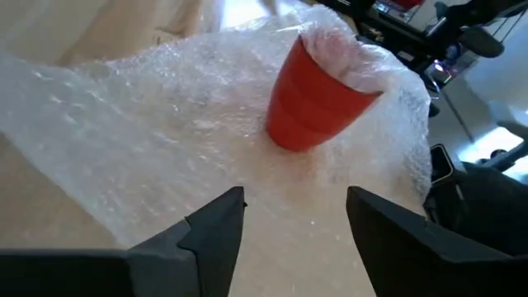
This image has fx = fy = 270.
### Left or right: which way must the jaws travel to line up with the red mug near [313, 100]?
It's right for the red mug near [313, 100].

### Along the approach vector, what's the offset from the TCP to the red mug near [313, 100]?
About 124 mm along the axis.

